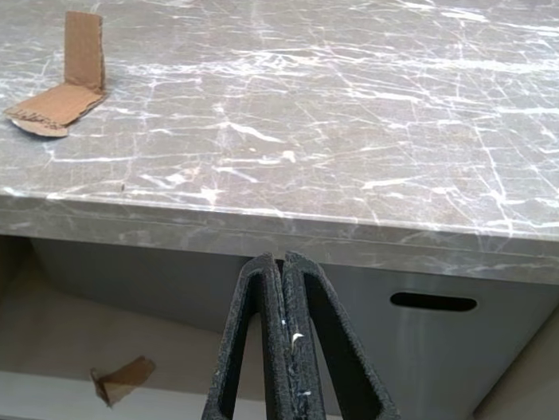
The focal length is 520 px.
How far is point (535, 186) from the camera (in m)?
0.339
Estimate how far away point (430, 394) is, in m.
0.616
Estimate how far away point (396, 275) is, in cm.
45.6
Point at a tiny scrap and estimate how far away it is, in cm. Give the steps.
Pixel: (123, 378)
Edges: (96, 390), (155, 370)
Size in pixels = √((155 − 96)² + (390 − 370)²) = 62 px
Real size ≈ 8.4 cm
Depth = focal length × real size ÷ size in pixels = 520 × 8.4 ÷ 62 = 70.5 cm
